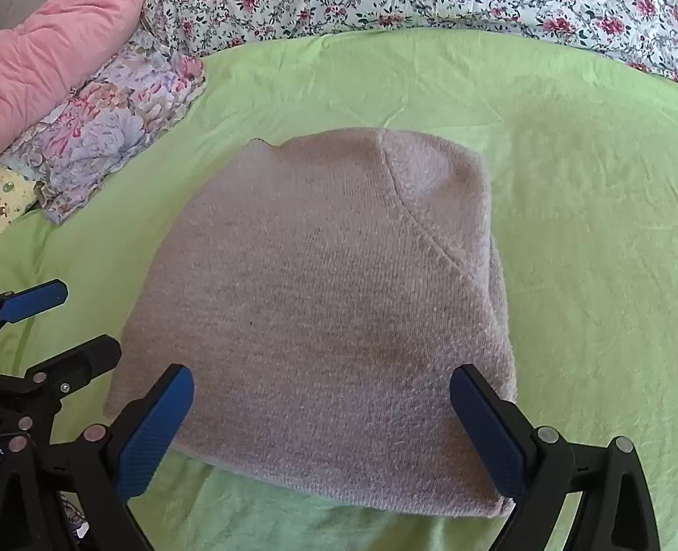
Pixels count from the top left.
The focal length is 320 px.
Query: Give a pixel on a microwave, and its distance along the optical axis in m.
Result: Microwave not found
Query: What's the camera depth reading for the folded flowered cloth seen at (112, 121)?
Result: 0.453 metres
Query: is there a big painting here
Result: No
